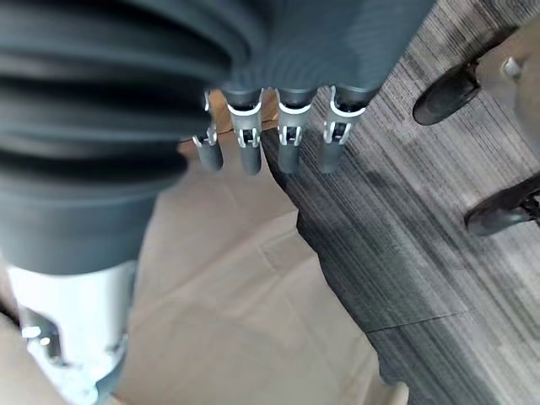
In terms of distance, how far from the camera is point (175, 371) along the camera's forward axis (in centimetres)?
27.5

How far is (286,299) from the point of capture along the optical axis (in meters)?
0.41

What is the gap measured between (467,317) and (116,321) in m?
0.80

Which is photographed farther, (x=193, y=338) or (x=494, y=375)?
(x=494, y=375)

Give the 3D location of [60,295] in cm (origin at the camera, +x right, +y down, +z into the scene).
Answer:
(-4.7, 1.9, 6.4)

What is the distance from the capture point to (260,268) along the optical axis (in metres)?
0.41

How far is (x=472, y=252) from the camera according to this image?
0.59 m

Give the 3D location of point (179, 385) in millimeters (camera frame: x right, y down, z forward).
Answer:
(-79, 172, 271)

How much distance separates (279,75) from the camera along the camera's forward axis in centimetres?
8.0

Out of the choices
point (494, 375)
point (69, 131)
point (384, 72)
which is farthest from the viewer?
point (494, 375)

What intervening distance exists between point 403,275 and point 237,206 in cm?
48.9

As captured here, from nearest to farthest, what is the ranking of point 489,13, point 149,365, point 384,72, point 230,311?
point 384,72
point 149,365
point 230,311
point 489,13

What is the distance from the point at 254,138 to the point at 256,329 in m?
0.27

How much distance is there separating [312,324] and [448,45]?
22.54 inches

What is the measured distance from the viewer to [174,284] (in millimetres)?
320

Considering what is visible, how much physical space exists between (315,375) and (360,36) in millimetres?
400

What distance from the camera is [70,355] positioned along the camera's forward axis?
0.08 m

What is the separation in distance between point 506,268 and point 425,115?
37.1 cm

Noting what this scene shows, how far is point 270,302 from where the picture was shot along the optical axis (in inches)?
15.13

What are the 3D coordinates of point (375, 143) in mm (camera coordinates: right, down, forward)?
(271, -165, 615)

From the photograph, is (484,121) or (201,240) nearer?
(201,240)

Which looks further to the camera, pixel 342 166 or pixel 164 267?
pixel 342 166

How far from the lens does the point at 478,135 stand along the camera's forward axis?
0.52 metres
